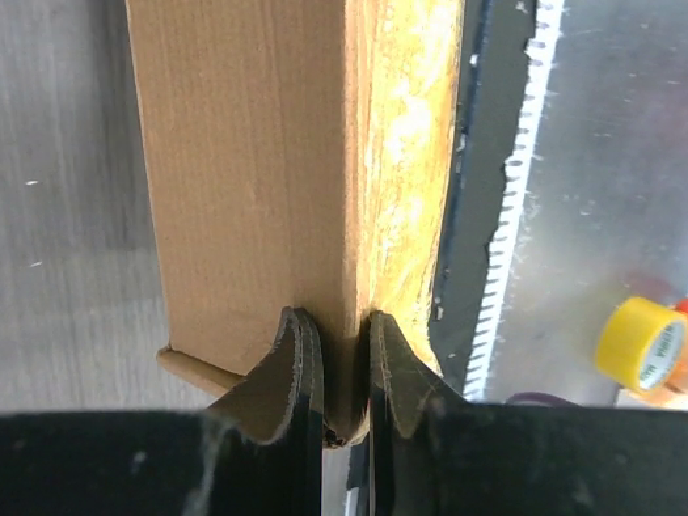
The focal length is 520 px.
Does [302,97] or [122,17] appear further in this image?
[122,17]

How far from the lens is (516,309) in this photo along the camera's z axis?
412 mm

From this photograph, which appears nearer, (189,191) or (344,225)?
(344,225)

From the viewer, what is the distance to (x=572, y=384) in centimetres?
50.5

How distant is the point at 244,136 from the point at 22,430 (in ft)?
0.343

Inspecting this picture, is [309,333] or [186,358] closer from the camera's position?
[309,333]

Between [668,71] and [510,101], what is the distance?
18.8cm

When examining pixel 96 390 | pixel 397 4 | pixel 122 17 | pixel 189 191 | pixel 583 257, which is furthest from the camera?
pixel 583 257

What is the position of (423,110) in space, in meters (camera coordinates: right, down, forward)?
(0.021, -0.039, 0.135)

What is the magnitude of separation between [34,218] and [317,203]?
0.490ft

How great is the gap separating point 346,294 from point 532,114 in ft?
0.898

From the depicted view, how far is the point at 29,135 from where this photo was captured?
201mm

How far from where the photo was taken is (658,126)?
1.416ft

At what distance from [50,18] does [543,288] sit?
375 millimetres

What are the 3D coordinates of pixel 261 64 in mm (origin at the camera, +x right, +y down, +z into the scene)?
(-19, -45, 121)

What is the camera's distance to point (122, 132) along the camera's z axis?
0.715 feet

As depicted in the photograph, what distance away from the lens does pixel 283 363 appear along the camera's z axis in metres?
0.102

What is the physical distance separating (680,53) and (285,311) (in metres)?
0.442

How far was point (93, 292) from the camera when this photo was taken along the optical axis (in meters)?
0.234

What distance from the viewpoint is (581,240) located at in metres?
0.426

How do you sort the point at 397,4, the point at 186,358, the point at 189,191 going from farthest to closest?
1. the point at 186,358
2. the point at 189,191
3. the point at 397,4

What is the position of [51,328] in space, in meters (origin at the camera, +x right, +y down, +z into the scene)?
(-0.129, 0.031, 0.230)

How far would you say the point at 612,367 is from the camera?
503 millimetres
